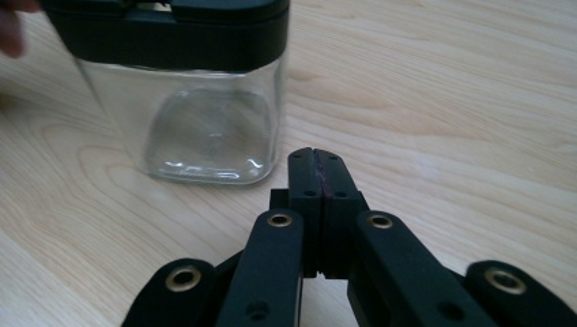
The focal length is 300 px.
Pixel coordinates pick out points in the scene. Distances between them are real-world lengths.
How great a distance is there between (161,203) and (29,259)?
52 mm

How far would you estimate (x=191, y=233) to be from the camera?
0.417 ft

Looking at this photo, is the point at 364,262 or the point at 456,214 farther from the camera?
the point at 456,214

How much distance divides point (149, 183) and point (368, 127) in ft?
0.40

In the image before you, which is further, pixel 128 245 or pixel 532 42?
pixel 532 42

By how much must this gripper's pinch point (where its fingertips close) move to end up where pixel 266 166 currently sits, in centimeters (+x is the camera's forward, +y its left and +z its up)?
(3.9, 2.0, 0.5)

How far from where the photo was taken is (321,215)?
0.08m

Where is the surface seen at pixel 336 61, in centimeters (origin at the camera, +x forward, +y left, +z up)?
(21.4, -3.5, 7.3)

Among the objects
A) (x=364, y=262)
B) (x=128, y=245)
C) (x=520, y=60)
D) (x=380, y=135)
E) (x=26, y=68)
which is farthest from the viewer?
(x=520, y=60)

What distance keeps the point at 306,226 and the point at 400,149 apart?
106 millimetres

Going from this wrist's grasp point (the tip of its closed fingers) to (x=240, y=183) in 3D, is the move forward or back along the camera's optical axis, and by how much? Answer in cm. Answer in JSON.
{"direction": "forward", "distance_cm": 3.2}

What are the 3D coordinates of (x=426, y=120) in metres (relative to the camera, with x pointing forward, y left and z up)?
(0.180, -0.084, 0.026)

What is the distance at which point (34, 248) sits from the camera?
0.12 m

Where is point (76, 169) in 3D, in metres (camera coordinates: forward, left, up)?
(0.145, 0.104, -0.003)

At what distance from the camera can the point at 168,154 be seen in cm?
15.2

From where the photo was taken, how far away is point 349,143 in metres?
0.16

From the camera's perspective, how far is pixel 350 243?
0.248 ft

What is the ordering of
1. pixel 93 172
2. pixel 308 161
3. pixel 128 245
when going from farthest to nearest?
pixel 93 172, pixel 128 245, pixel 308 161

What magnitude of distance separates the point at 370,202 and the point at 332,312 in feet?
0.18

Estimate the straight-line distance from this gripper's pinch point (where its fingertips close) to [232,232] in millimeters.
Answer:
44

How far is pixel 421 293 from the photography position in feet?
0.16

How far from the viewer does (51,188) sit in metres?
0.14

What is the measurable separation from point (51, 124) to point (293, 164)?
0.496ft

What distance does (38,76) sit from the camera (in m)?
0.19

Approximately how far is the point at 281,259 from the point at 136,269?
0.09 metres

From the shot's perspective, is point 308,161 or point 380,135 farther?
point 380,135

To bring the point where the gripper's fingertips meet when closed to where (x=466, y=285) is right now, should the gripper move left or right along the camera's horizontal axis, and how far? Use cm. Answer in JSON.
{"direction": "right", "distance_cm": 2.6}
